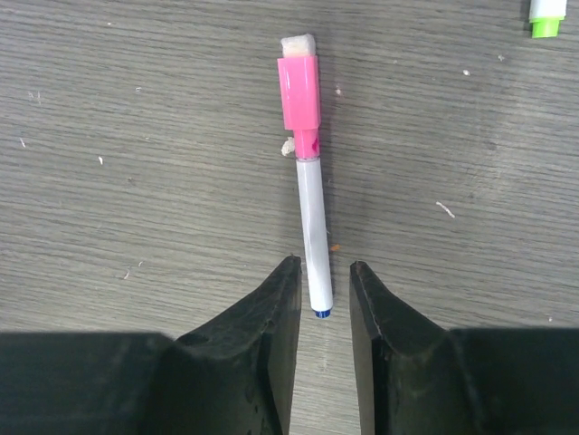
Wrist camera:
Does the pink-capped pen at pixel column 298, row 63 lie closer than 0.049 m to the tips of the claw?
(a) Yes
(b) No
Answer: b
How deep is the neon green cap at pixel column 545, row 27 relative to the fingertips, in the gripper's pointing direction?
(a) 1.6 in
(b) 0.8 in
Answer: a
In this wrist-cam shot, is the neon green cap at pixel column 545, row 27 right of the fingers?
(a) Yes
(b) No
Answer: a
